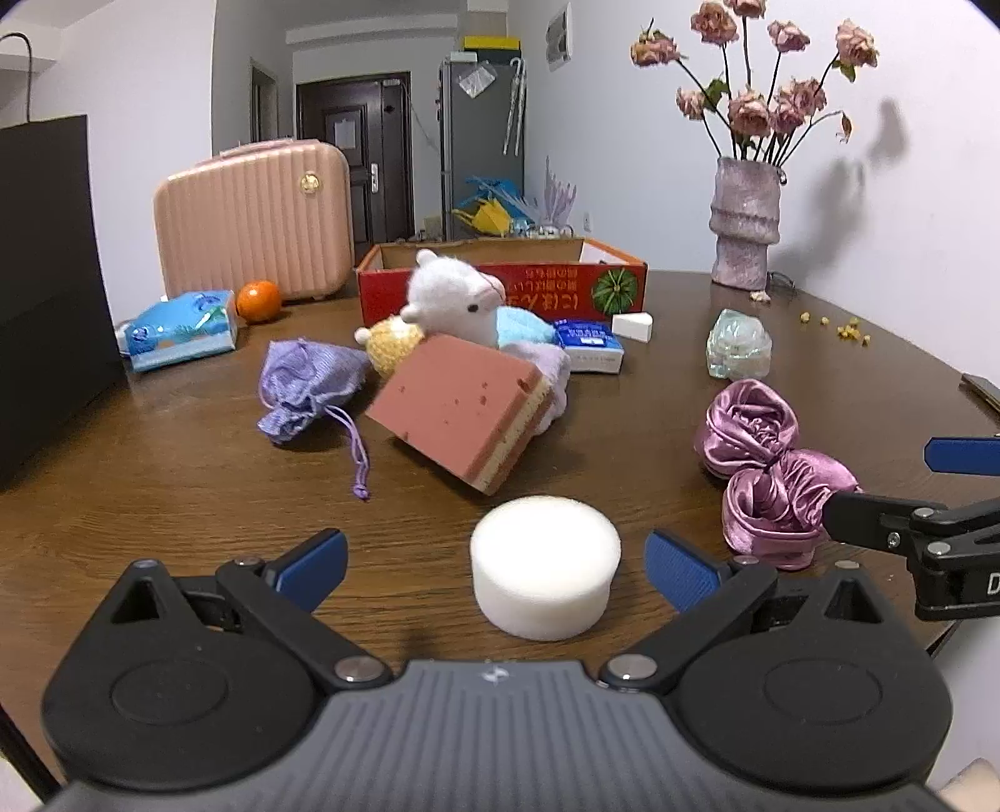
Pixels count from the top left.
Q1. Is the pink sponge block @ (460,416) under 4 inches across?
A1. yep

Q2. The purple drawstring pouch is the destination. Which way should the pink sponge block @ (460,416) be pushed: left or right?
A2. left

Q3. I need the tissue pack at the white round sponge. Do I move it left or right in the picture?
A3. right

Q4. If the pink suitcase @ (250,219) stays put, which way does the white alpaca plush go to reach it, right or left?
A4. left

Q5. with the purple drawstring pouch as reference, is the white round sponge up or down in the image
A5. down

Q6. Is the white round sponge too wide for a 1.2 inches grip?
A6. yep

Q7. Is the white round sponge down or up from the pink suitcase @ (250,219), going by the image?
A7. down

